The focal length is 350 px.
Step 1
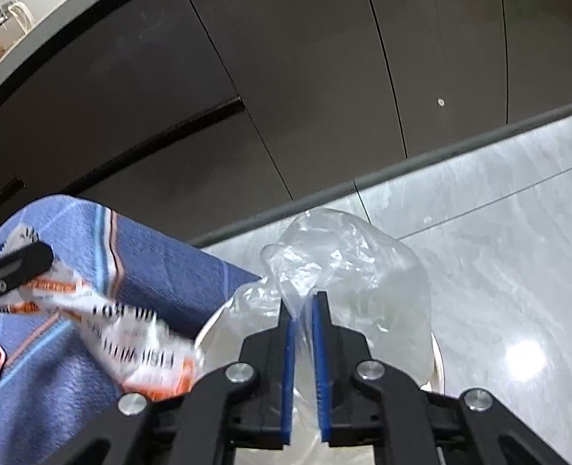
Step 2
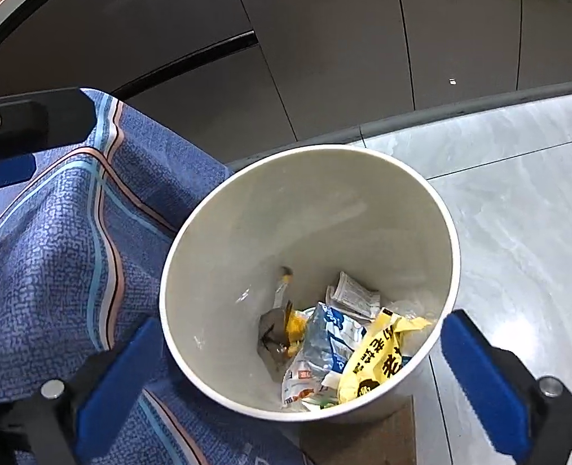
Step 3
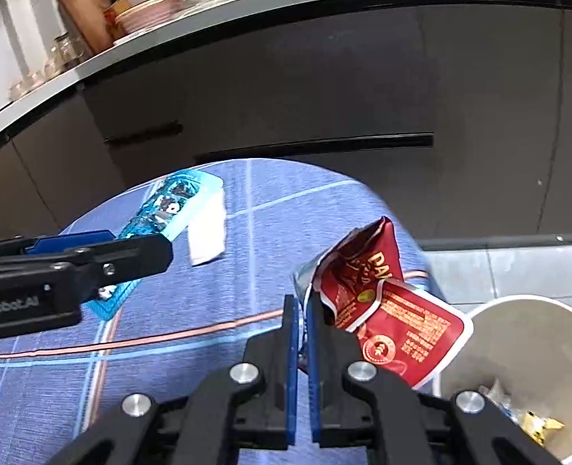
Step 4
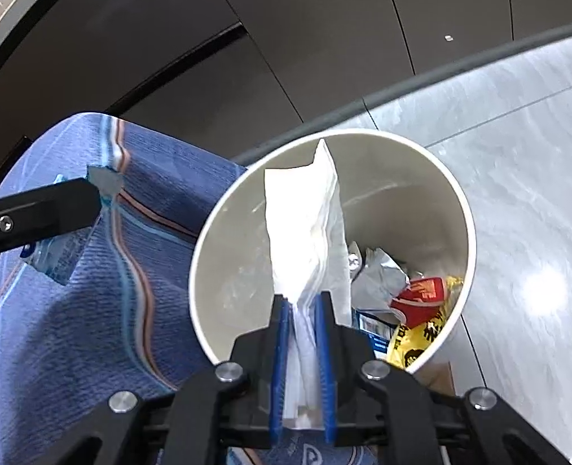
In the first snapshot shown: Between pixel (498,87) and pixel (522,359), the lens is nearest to pixel (522,359).
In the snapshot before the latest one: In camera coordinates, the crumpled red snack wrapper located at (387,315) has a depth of 5.2 inches.
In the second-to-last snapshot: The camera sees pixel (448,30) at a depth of 22.8 inches.
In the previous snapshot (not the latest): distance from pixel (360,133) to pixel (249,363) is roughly 31.7 inches
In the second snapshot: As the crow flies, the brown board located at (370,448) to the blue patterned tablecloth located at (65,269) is 13.8 inches.
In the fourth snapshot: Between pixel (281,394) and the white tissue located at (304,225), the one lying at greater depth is the white tissue located at (304,225).
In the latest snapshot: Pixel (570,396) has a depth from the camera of 15.6 inches.
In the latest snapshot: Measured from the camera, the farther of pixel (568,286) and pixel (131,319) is pixel (568,286).
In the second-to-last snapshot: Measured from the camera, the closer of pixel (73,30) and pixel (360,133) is pixel (360,133).
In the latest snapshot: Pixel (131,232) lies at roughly 9.2 inches from the camera.
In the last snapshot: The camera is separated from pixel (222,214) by 10.7 inches.
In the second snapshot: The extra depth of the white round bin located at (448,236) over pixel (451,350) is 3.3 inches.
